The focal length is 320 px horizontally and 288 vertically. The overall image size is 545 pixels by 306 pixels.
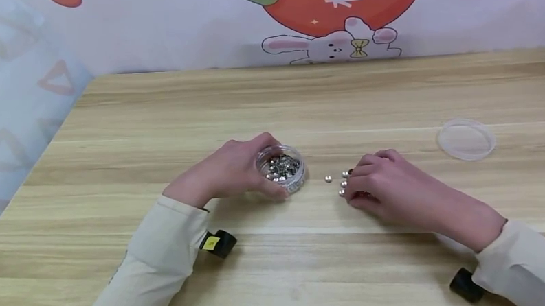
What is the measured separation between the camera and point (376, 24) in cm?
48.9

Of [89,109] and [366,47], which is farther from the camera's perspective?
[89,109]

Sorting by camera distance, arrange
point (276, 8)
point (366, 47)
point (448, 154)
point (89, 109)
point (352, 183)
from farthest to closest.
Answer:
point (89, 109)
point (366, 47)
point (276, 8)
point (448, 154)
point (352, 183)

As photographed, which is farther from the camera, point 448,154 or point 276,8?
point 276,8

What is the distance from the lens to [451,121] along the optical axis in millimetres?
464

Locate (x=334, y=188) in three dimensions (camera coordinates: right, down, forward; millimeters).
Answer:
(84, 53, 443)

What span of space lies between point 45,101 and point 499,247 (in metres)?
0.708

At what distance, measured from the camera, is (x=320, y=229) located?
0.413 meters

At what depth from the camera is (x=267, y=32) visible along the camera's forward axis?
52.4cm

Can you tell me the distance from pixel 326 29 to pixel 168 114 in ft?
1.052

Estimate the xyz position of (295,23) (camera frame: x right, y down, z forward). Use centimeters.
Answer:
(3.8, -23.5, 50.1)

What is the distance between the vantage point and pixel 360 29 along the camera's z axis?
0.501 m

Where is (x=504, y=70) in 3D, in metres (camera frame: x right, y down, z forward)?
(0.390, -0.152, 0.505)

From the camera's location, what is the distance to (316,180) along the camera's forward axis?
454 millimetres

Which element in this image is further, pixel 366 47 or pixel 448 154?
pixel 366 47

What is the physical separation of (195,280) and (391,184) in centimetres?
25.5

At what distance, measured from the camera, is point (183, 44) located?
58.0 cm

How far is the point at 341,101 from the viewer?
536 millimetres

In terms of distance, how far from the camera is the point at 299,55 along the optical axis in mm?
570

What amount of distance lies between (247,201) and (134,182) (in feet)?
0.605

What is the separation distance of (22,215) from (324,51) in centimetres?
54.2

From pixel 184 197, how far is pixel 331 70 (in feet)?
1.258

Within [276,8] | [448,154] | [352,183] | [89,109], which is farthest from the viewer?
[89,109]
